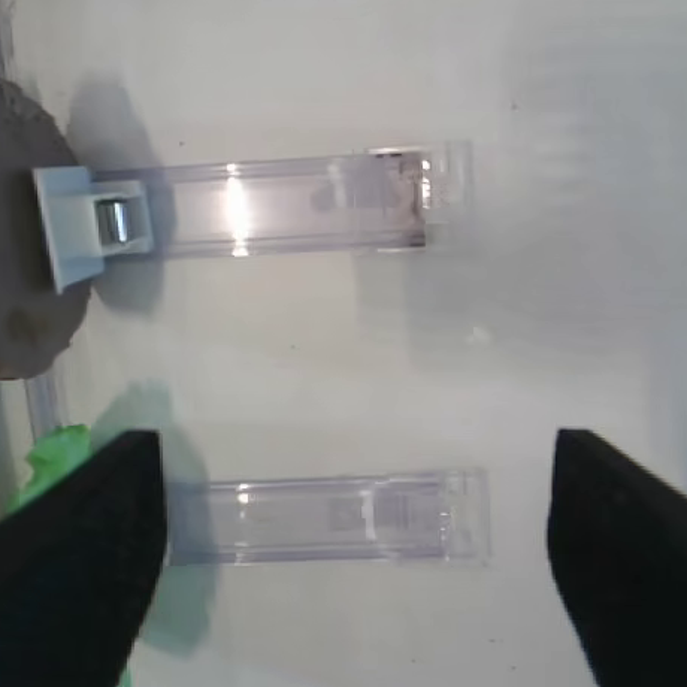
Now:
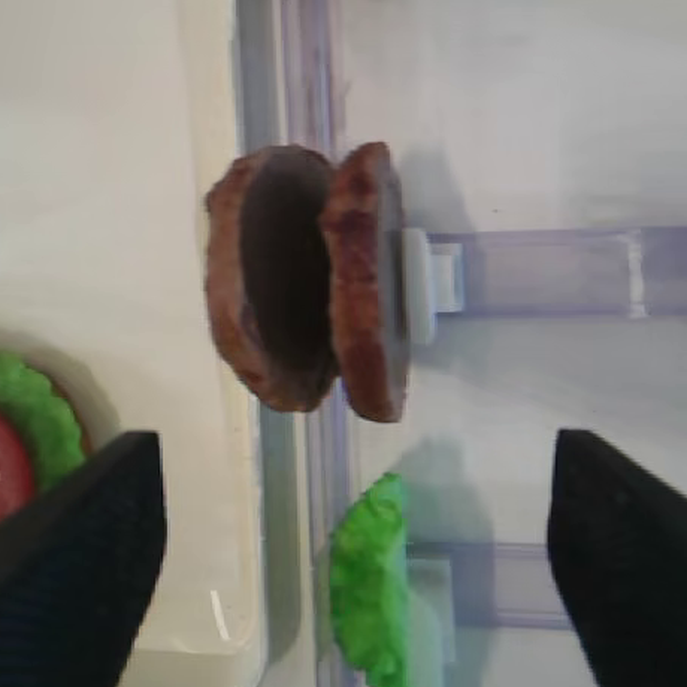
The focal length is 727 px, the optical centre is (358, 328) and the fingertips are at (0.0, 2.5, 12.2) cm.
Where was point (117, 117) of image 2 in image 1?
out of view
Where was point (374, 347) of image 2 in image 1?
out of view
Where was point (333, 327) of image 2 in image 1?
out of view
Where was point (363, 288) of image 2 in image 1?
out of view
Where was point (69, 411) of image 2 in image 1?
out of view
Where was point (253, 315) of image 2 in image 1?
out of view
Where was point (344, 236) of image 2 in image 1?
out of view
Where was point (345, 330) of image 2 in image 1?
out of view
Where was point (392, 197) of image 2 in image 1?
[12, 135]
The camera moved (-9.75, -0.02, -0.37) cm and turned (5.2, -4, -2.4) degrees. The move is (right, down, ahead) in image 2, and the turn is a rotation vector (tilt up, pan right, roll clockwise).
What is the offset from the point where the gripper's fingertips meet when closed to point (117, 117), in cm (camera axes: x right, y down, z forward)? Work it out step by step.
In image 1: out of view, so can't triangulate
Estimated depth: about 29.8 cm
Right of the camera = (x - centre x) * depth / focal length = (117 - 358) * 29.8 / 727 = -9.9 cm
Down from the camera = (y - centre y) * depth / focal length = (117 - 328) * 29.8 / 727 = -8.6 cm
Offset = (right, down, depth) - fingertips = (-9.9, -8.6, 29.8) - (0.0, 2.5, 12.2) = (-9.9, -11.1, 17.6) cm
Is that point where the fingertips would close? no
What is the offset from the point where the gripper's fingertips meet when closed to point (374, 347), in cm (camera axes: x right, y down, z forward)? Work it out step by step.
In image 1: out of view, so can't triangulate
Estimated depth: about 20.1 cm
Right of the camera = (x - centre x) * depth / focal length = (374 - 358) * 20.1 / 727 = 0.4 cm
Down from the camera = (y - centre y) * depth / focal length = (347 - 328) * 20.1 / 727 = 0.5 cm
Offset = (right, down, depth) - fingertips = (0.4, 0.5, 20.1) - (0.0, 2.5, 12.2) = (0.4, -2.0, 7.9) cm
Is that point where the fingertips would close? no
